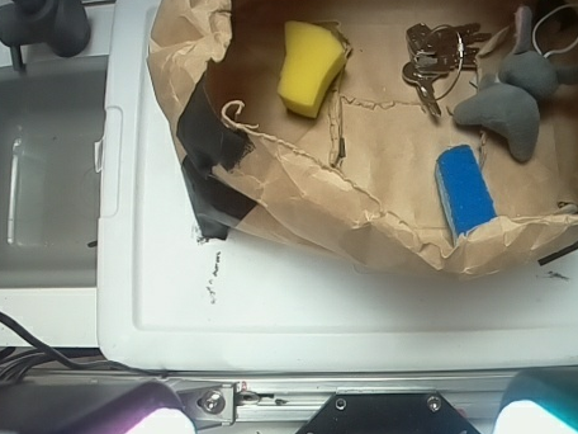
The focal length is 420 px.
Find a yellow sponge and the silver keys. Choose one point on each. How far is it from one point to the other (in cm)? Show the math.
Yellow sponge: pixel (308, 69), depth ≈ 26.9 cm
Silver keys: pixel (436, 53), depth ≈ 29.9 cm
Offset across the image ≈ 9.5 cm
Depth offset = 29.9 − 26.9 = 3.0 cm
Total distance = √(offset across the image² + depth offset²) = √(9.5² + 3.0²) = 10.0 cm
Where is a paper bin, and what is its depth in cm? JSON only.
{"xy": [322, 192], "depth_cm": 16.9}
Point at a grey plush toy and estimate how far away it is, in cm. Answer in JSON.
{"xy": [511, 90], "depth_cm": 26.4}
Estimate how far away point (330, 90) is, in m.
0.299
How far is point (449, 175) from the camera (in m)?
0.271
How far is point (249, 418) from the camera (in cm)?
27.5
